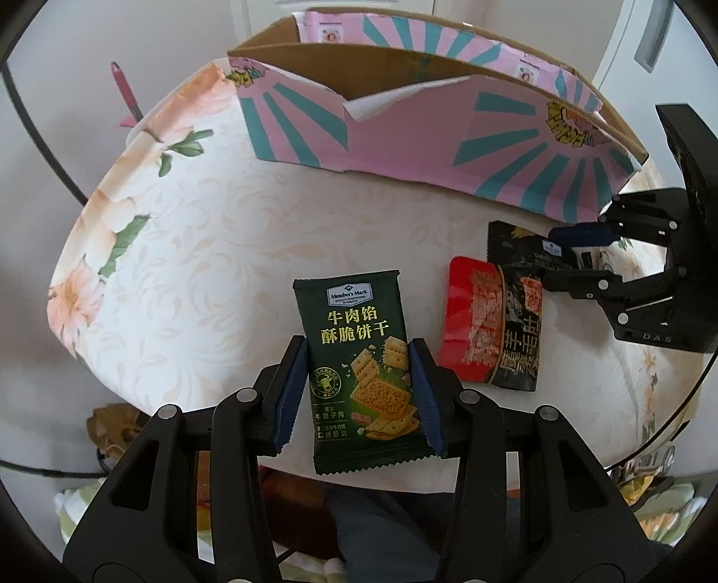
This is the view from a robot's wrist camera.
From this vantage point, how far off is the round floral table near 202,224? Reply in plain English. 18.0 centimeters from the camera.
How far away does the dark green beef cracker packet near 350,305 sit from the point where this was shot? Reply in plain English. The dark green beef cracker packet near 350,305 sits about 12.4 centimeters away.
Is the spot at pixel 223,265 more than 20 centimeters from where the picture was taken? no
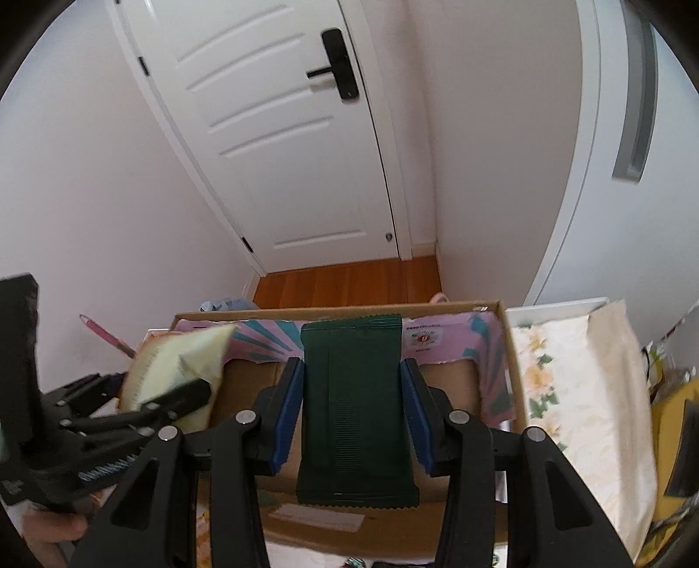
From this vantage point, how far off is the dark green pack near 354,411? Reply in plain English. 10.2 centimeters from the camera.
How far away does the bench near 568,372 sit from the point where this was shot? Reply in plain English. The bench near 568,372 sits about 20.6 centimeters away.
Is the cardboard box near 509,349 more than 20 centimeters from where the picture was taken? no
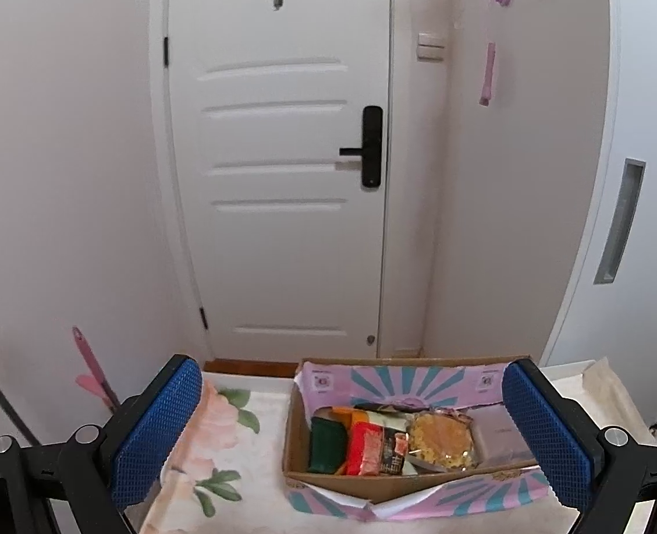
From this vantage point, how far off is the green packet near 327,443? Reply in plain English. 40.5 centimeters from the camera.
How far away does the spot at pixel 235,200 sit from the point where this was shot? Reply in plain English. The spot at pixel 235,200 sits about 121.8 centimeters away.
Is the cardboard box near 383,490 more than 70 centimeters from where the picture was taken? no
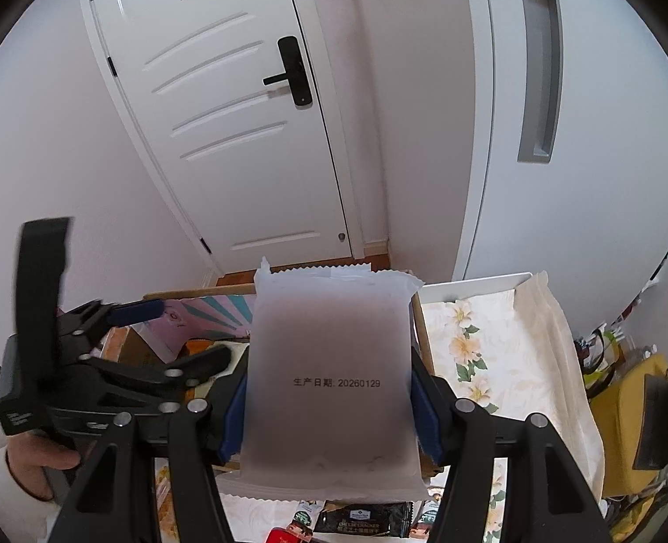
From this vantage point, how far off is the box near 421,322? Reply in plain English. 19.4 centimeters from the camera.
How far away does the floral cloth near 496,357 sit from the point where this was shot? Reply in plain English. The floral cloth near 496,357 sits about 25.3 centimeters away.
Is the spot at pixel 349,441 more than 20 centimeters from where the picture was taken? no
